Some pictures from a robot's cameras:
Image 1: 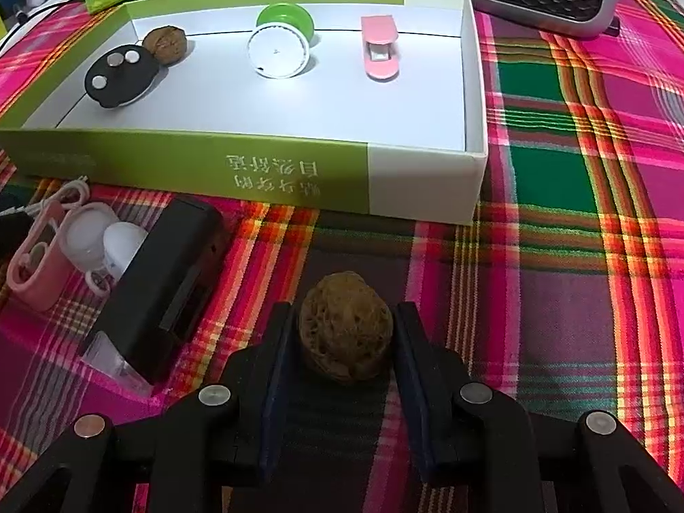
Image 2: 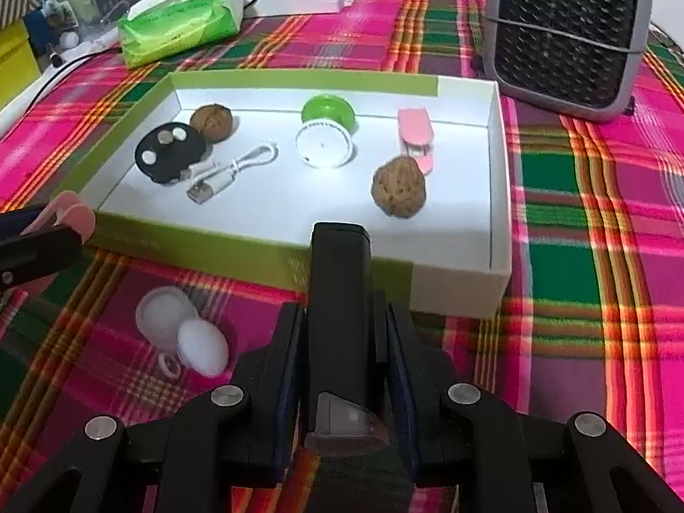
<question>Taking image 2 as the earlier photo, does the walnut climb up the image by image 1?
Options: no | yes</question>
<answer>no</answer>
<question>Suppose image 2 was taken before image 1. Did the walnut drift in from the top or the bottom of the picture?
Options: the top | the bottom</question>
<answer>the top</answer>
